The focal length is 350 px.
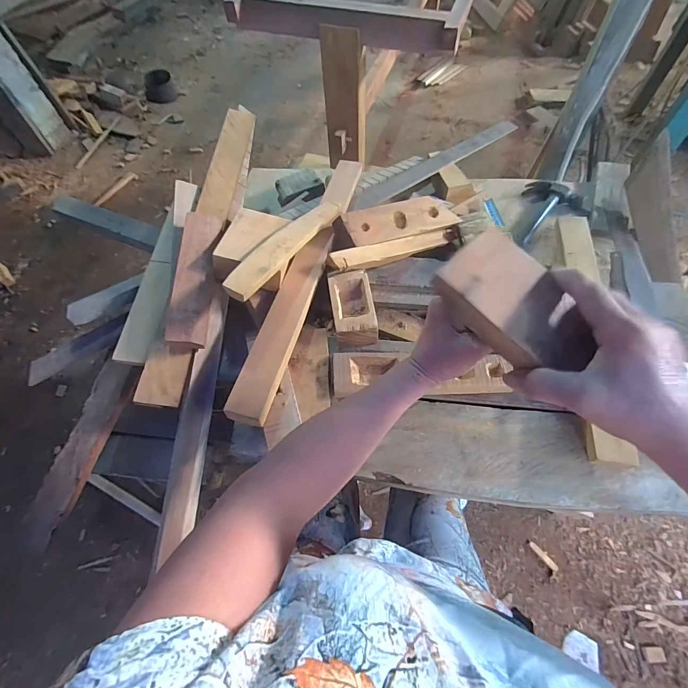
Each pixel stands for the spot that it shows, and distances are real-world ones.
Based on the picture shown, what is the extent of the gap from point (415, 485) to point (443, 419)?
0.097 m

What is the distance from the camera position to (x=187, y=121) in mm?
2248

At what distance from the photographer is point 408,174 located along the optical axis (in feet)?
2.520

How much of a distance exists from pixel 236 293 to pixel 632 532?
4.253 ft

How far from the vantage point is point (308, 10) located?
1.260 metres

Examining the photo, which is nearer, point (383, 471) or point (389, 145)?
point (383, 471)

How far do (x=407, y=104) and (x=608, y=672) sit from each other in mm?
2776

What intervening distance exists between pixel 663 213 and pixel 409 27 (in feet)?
3.567

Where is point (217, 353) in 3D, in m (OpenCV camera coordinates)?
(-0.195, 0.014, 0.555)

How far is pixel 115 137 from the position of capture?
2220mm

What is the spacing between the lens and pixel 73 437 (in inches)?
19.89

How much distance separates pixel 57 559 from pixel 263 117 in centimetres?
242.0

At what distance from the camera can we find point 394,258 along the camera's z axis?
0.613 meters

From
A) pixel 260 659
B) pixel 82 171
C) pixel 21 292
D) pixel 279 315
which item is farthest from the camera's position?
pixel 82 171

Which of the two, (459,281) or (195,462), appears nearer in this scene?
(459,281)

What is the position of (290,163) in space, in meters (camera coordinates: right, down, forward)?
(-0.293, -1.014, 1.970)

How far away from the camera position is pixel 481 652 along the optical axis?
8.49 inches

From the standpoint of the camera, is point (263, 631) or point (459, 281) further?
point (459, 281)

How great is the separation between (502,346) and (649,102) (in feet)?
8.940

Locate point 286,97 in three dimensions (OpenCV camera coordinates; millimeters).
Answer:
(-394, -1700, 2417)

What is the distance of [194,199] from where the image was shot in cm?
62.7

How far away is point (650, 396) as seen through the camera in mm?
219

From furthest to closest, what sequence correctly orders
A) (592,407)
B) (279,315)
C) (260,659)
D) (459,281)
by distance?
(279,315) → (459,281) → (592,407) → (260,659)
